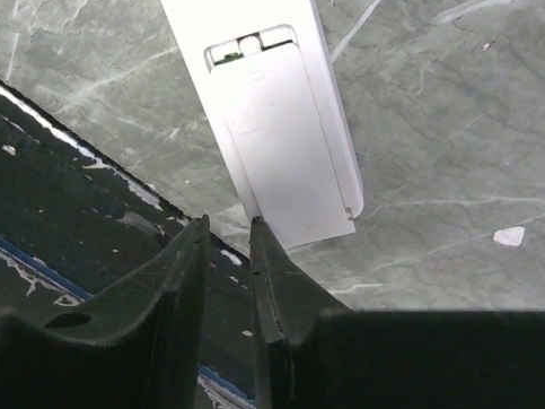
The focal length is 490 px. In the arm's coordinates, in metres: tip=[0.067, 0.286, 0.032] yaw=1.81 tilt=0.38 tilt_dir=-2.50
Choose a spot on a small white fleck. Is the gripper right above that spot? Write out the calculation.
Small white fleck: at (508, 236)
Spot straight below the gripper: (241, 187)
Gap right in the image ~ 0.092 m
Gap up in the image ~ -0.012 m
Image right, in the arm's axes = (cos(yaw), sin(yaw)) = (cos(1.81), sin(1.81)) = (-0.237, 0.972)
Image up, in the arm's axes = (-sin(yaw), cos(yaw)) = (-0.972, -0.237)
Move = gap right * image right + gap up * image up = 0.092 * (-0.237, 0.972) + (-0.012) * (-0.972, -0.237) = (-0.010, 0.092) m
New position = tip + move = (0.067, 0.286) + (-0.010, 0.092) = (0.057, 0.378) m
Length of the move = sqrt((-0.010)**2 + 0.092**2) = 0.093 m
Lined up (within 0.02 m)? 0.093 >= 0.02, so no
